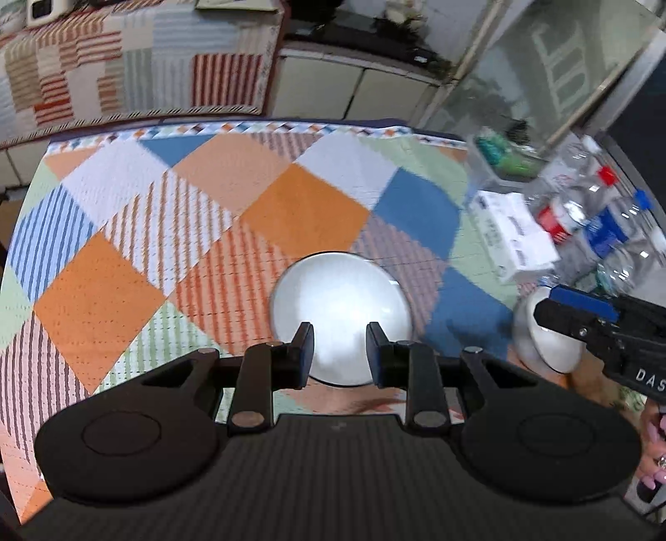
Less than 70 centimeters from the camera: is that where the white carton @ [512, 233] is?
Yes
what's the gap in depth from pixel [310, 421] to the checked tablecloth @ [167, 233]
Measure in cm. Digits only.
24
the depth at pixel [475, 145] (cm)? Digits only.
48
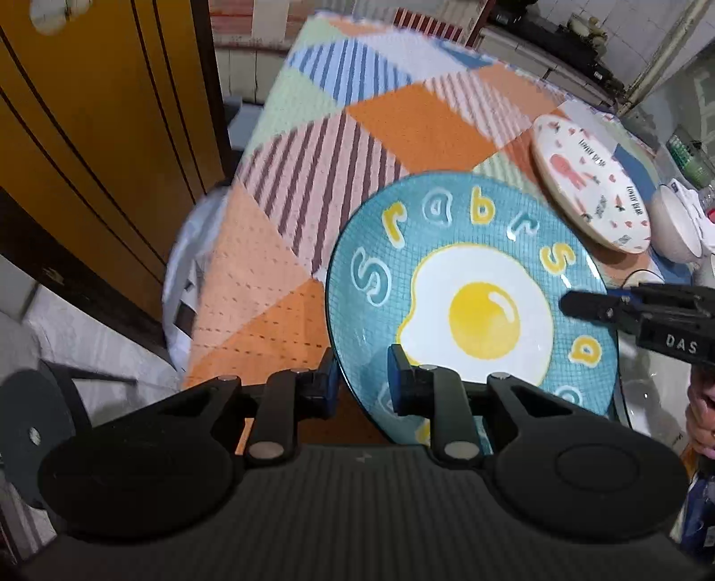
Less than 80 centimeters from the camera: is that where the bunny plate @ [590, 188] is?
Yes
what's the gap in depth from pixel [336, 328] to pixel [193, 48]
Measure in cm. Digits only.
17
the depth at the blue plate @ [474, 291] (cm)? Digits only.
20
